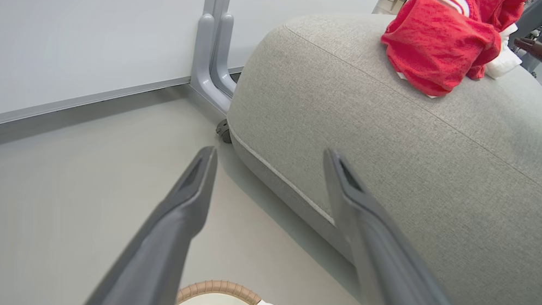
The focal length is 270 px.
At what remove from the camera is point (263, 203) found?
55.6 centimetres

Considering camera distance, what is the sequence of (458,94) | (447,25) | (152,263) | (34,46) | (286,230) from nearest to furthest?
(152,263)
(447,25)
(458,94)
(34,46)
(286,230)

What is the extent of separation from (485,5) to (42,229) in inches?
26.79

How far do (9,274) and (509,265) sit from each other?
61.3 cm

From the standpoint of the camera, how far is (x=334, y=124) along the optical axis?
1.210 ft

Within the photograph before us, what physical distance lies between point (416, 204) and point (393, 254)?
1.029ft

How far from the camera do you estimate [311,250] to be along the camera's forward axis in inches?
20.36

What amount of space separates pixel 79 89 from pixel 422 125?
0.567 meters

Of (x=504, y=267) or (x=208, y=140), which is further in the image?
(x=208, y=140)

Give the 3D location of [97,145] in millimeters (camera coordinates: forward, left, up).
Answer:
(517, 346, 15)

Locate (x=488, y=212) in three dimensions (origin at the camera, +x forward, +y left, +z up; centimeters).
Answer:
(30.2, -24.3, -6.8)

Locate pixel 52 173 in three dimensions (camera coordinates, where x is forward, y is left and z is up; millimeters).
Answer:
(442, 378, -37)

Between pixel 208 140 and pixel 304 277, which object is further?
pixel 208 140

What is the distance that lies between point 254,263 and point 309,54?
0.348 meters

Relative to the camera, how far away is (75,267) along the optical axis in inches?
14.18

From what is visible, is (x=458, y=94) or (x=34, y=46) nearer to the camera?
(x=458, y=94)

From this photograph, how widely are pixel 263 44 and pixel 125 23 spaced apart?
0.862ft

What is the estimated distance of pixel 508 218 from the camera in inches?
11.61

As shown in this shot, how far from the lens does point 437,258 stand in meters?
0.345

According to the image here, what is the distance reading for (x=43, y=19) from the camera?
36.6cm

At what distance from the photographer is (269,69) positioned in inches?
16.27

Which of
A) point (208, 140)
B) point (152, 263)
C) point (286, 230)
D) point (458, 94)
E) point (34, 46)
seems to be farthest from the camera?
point (208, 140)

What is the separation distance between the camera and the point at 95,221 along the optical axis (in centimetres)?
41.4
